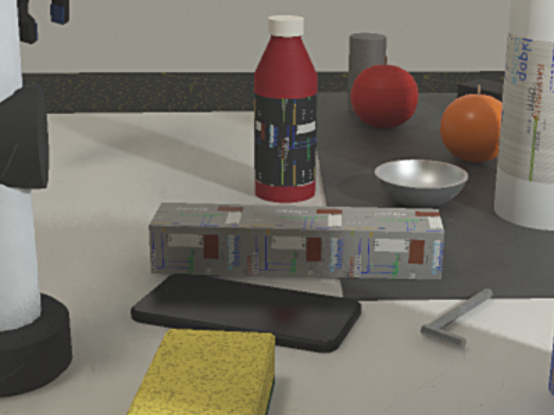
Query: Please identify which of the sponge at (202, 405) and the phone at (250, 311) is nearest the camera.
Result: sponge
Query: Between point (453, 208) and point (197, 387), which is at greater depth?
Result: point (453, 208)
Query: Please report the distance between the lens and the bottle at (285, 115). (Unit: metres)
Result: 0.834
Query: Between the bottle at (285, 115) and the phone at (250, 311), how far is it? (Unit: metres)
Result: 0.243
Query: how far point (453, 208) from point (99, 357)
(Unit: metres)
Result: 0.363
Query: How far from the camera would you say point (550, 49) is? (Unit: metres)
Result: 0.746
Query: which of point (496, 145) and point (99, 357) does the camera see from farther away
Result: point (496, 145)
Query: From this vantage point, how far off is point (211, 364)? (Unit: metres)
Result: 0.528
